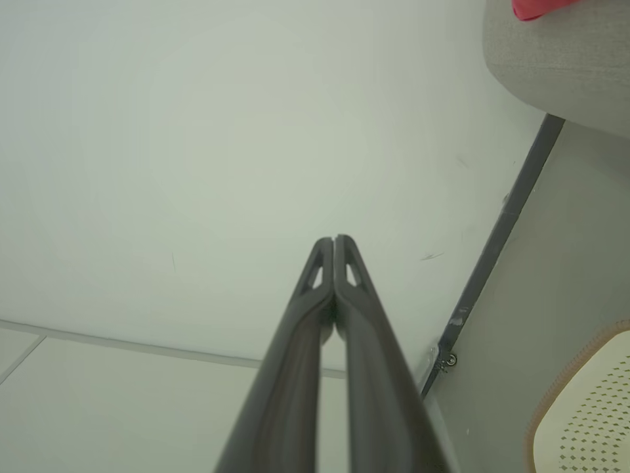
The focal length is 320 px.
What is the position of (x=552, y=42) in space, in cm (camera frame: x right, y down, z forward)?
(20.3, -16.6, 26.7)

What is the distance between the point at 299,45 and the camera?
63.4 centimetres

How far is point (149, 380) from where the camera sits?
948mm

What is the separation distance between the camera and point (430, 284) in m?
0.917

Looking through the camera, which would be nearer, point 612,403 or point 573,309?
point 612,403

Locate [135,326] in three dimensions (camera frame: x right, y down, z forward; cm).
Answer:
(-56.3, 28.4, 101.4)

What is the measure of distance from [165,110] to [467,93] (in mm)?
644

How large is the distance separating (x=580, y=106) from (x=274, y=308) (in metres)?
0.846

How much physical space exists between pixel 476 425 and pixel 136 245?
101.9 cm

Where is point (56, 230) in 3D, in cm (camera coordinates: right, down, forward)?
(-68.7, -1.5, 84.9)

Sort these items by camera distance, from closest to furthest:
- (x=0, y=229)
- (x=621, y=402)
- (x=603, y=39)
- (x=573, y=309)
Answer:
(x=603, y=39) < (x=621, y=402) < (x=573, y=309) < (x=0, y=229)

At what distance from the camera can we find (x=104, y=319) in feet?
3.292

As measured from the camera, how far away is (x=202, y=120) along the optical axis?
70.8 cm

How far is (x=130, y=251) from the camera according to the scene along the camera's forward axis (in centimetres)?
87.8

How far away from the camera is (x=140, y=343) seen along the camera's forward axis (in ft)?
3.427

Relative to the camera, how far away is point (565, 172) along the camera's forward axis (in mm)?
667

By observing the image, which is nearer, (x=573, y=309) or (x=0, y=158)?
(x=573, y=309)

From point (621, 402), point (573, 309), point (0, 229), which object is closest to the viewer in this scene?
point (621, 402)

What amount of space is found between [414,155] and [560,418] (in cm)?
54.7

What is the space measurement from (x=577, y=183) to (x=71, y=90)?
1.066 m

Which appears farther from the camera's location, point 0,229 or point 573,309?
point 0,229

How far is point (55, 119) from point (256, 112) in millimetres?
453

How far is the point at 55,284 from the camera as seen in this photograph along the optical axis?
0.939 m
